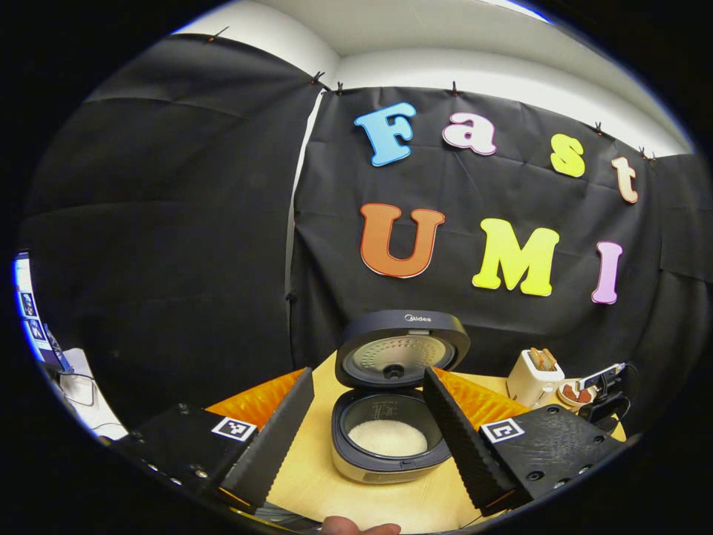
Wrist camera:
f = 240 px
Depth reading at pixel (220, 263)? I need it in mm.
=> 716
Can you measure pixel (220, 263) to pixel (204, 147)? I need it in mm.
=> 444
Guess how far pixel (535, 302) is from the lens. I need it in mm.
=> 686
